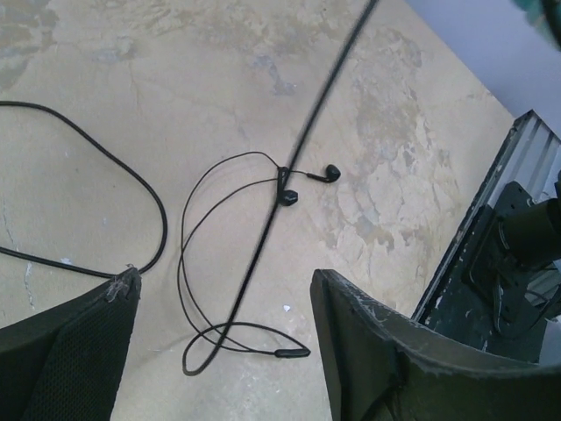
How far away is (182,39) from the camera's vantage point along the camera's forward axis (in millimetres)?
364

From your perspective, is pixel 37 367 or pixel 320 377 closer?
pixel 37 367

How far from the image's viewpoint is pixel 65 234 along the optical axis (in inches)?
9.61

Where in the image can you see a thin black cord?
[305, 132]

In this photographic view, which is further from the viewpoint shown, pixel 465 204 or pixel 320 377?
pixel 465 204

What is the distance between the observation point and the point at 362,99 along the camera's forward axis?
18.03 inches

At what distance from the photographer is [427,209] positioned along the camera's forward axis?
1.418ft

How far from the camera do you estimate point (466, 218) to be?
1.499ft

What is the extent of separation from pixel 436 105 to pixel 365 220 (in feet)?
0.816

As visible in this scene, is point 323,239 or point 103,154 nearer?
point 103,154

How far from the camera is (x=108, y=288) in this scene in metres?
0.116

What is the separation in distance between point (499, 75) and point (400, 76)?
232 millimetres

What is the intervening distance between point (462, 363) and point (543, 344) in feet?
1.441

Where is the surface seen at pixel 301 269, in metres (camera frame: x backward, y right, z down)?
(-0.323, 0.018, 0.050)

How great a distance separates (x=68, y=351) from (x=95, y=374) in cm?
2.1

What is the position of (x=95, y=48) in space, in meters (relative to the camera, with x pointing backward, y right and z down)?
(-0.313, -0.160, -0.139)

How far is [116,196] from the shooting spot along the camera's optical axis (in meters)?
0.271

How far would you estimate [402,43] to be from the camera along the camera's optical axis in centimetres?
55.6
